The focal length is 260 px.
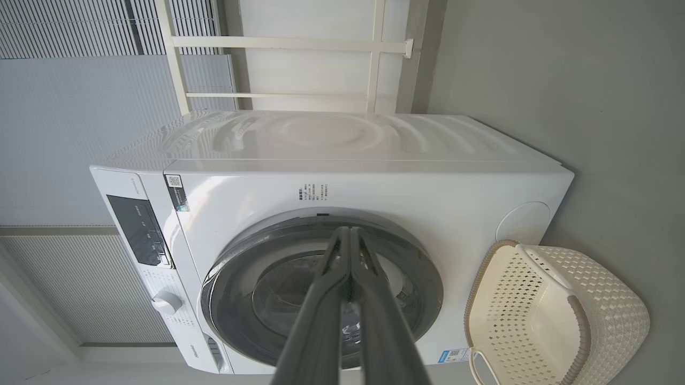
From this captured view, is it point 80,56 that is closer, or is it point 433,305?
point 433,305

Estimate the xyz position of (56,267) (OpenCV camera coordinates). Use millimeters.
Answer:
(-1741, 468, 1525)

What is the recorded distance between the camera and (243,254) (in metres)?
0.419

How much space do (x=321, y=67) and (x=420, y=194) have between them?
88.4 centimetres

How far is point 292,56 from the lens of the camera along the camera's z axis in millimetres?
1082

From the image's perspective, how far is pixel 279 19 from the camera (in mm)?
1018

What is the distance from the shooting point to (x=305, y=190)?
416 millimetres

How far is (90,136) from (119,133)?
0.143 m

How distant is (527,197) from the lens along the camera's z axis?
0.451m

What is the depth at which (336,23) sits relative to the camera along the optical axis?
40.69 inches

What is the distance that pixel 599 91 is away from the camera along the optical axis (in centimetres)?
39.7

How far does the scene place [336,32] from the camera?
1.049 metres

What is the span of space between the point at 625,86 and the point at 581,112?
7.3 centimetres

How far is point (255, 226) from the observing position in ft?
1.389

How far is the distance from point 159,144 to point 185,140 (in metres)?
0.042

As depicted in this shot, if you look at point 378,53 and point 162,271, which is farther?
point 378,53

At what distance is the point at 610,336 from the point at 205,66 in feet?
4.481

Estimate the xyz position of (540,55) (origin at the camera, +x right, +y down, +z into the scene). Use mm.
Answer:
(399, -270, 508)

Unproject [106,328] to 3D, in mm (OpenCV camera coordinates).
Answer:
(-1693, 993, 1819)

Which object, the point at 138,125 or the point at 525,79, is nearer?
the point at 525,79

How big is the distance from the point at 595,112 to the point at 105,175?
0.772 metres
